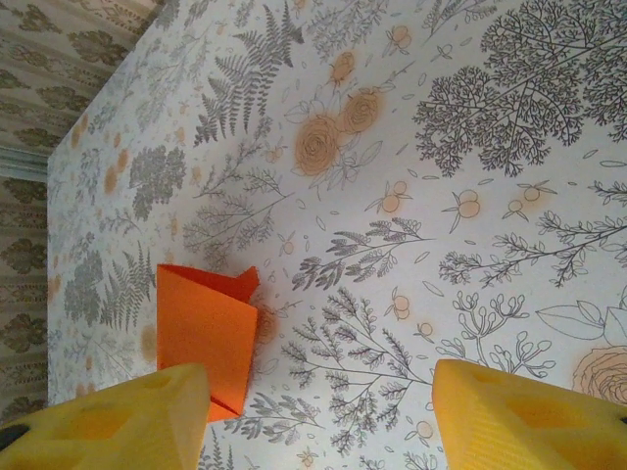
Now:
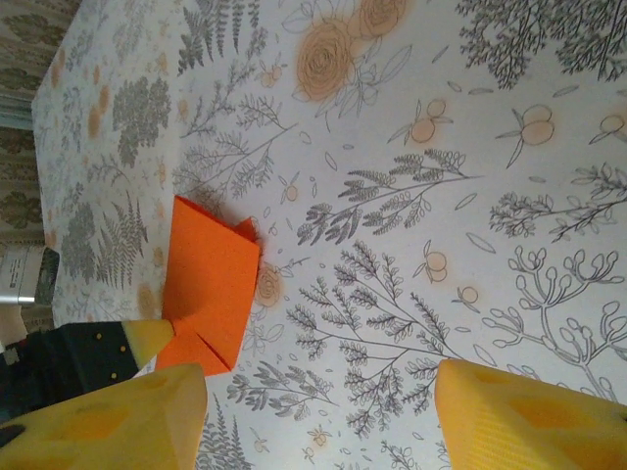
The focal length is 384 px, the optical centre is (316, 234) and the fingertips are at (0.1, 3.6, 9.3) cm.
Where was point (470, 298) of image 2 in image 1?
[427, 331]
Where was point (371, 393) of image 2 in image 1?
[352, 414]
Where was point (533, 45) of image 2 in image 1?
[464, 149]
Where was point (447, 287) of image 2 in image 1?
[409, 323]
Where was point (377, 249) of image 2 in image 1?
[356, 293]
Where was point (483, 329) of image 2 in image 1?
[436, 356]
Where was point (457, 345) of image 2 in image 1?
[418, 369]
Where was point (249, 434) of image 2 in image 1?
[243, 462]
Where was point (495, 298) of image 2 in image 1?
[444, 331]
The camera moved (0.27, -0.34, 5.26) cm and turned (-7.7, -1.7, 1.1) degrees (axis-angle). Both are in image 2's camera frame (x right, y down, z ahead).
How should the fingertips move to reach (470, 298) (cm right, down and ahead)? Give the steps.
In image 1: (427, 331)
Lens distortion: small
With the camera's turn undone = (427, 331) rotated by (7.7, 1.7, -1.1) degrees = (438, 276)
Parallax in x = 438 - 470 = -32 px
Pixels from centre = 438 - 316 = 122 px
Depth = (focal length * move right - pixels from centre * move ahead) / parallax = (384 * 0.27 - 122 * 5.26) / (-32) = (103.68 - 641.72) / (-32) = -538.04 / (-32) = 16.8 cm
Right of the camera = (x - centre x) * depth / focal length = (470 - 316) * 16.8 / 384 = 6.7 cm
Down from the camera = (y - centre y) * depth / focal length = (298 - 234) * 16.8 / 384 = 2.8 cm
From the fingertips = (right, down, depth) - fingertips = (6.7, 2.8, 16.8) - (0.1, 3.6, 9.3) = (6.6, -0.8, 7.5) cm
Would closing now pinch that exact spot? no
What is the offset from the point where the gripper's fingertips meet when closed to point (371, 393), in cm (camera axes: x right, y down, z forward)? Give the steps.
In image 1: (352, 414)
Lens distortion: small
With the camera's turn undone = (352, 414) rotated by (7.7, 1.7, -1.1) degrees = (364, 354)
Parallax in y = 354 - 393 = -39 px
Pixels from centre = 354 - 234 = 120 px
Depth = (focal length * move down - pixels from centre * move ahead) / parallax = (384 * (-0.34) - 120 * 5.26) / (-39) = (-130.56 - 631.2) / (-39) = -761.76 / (-39) = 19.5 cm
Right of the camera = (x - centre x) * depth / focal length = (371 - 316) * 19.5 / 384 = 2.8 cm
Down from the camera = (y - centre y) * depth / focal length = (393 - 234) * 19.5 / 384 = 8.1 cm
From the fingertips = (right, down, depth) - fingertips = (2.8, 8.1, 19.5) - (0.1, 3.6, 9.3) = (2.7, 4.5, 10.2) cm
Would closing now pinch that exact spot? no
